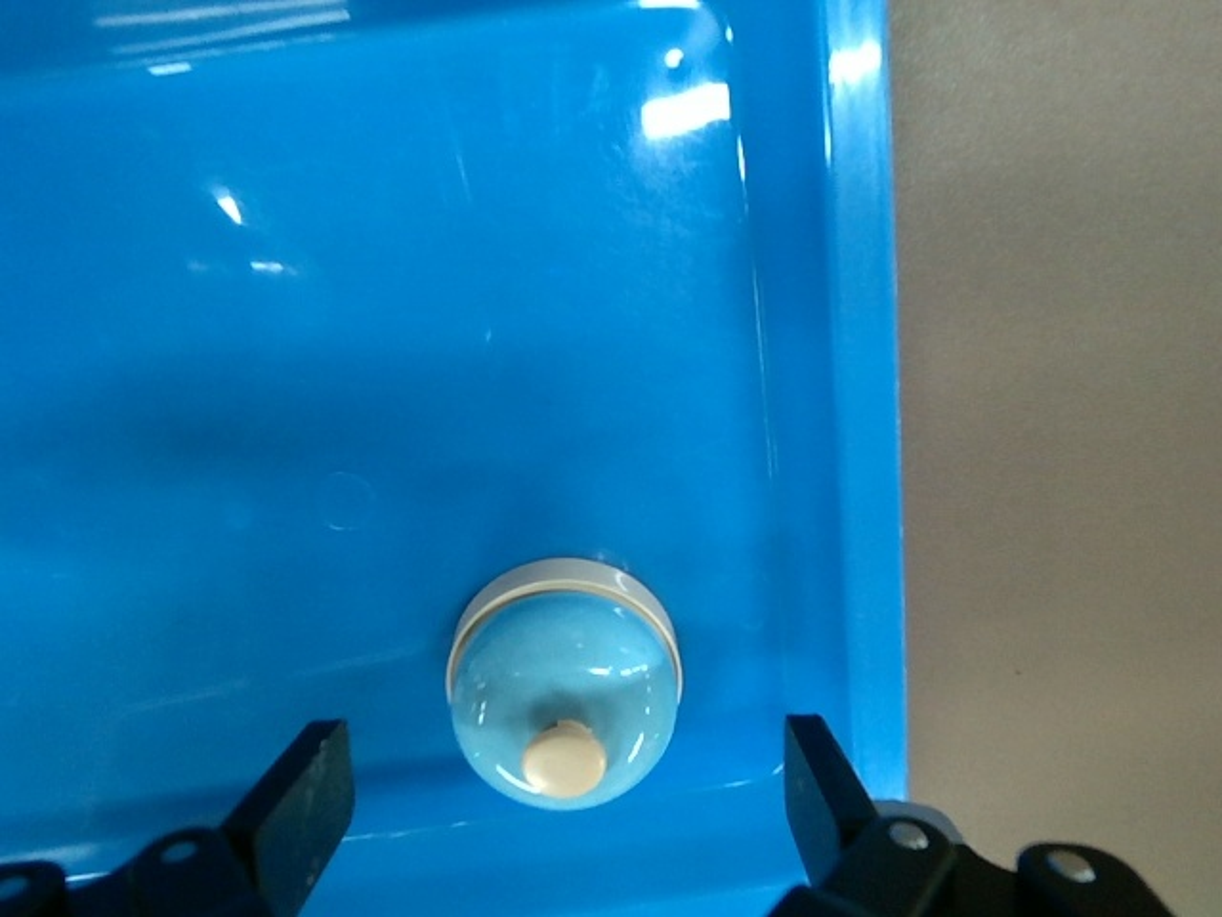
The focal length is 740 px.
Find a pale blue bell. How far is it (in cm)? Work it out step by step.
Location: (564, 684)
Endpoints: (564, 558), (564, 810)
Span in pixels = 810 - 558 = 252 px
True span ≈ 6.1 cm
Depth = focal length · true span / span in pixels = 740 · 6.1 / 252 = 17.9 cm
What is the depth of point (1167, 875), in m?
0.246
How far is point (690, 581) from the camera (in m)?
0.205
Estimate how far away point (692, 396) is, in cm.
19.0
